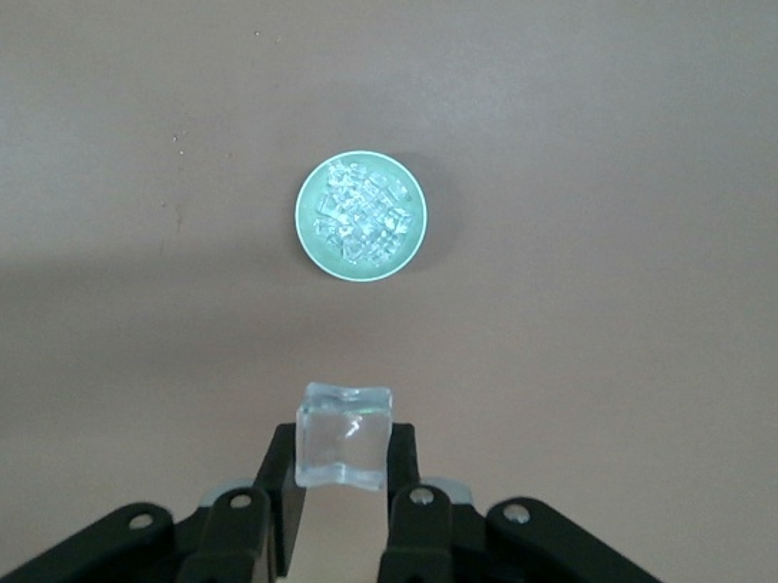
Could a hand that only just wraps around the pale green bowl at (325, 256) manage to wrap around the ice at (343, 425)?
a. yes
b. no
Answer:
a. yes
In the sentence 'the pale green bowl at (325, 256) is ___ than the ice', which word makes the sentence false, smaller or bigger?
a. smaller
b. bigger
Answer:
a. smaller
